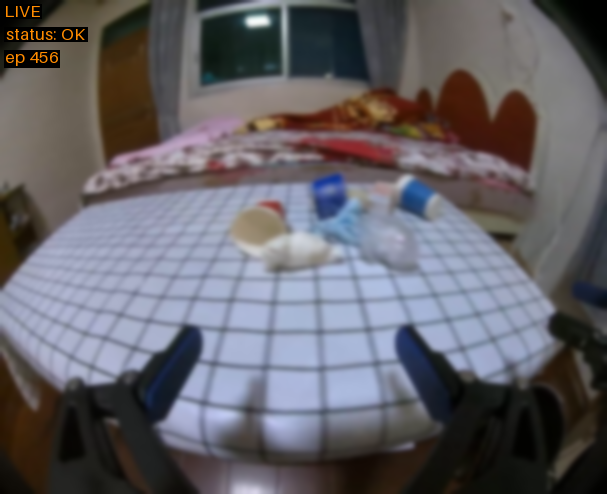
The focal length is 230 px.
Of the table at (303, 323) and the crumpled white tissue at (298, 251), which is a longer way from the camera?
the crumpled white tissue
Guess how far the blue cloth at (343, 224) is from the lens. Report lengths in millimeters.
318 millimetres
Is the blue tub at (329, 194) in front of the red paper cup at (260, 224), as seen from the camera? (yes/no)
no
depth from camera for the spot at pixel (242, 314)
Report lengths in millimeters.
222 millimetres
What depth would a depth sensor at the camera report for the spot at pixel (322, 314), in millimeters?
220 millimetres
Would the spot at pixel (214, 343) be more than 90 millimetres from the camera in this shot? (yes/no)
yes
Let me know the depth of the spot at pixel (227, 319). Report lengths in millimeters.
215 millimetres
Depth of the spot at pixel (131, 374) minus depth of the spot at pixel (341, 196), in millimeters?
-262 millimetres
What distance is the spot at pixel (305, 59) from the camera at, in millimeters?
1465 millimetres
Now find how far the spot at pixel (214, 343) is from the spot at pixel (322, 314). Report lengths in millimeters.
107 millimetres
